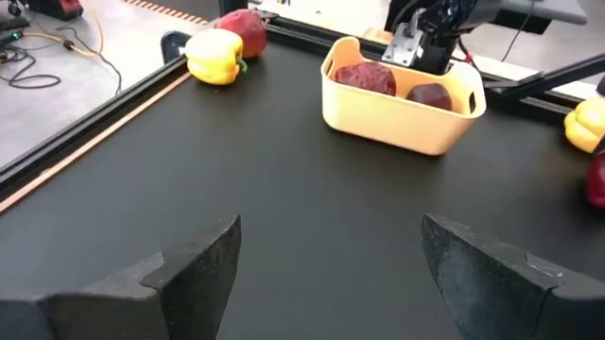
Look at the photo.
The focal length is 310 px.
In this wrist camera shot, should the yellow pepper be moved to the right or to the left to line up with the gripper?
Right
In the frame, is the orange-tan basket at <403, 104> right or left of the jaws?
Right
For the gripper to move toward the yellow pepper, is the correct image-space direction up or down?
Up
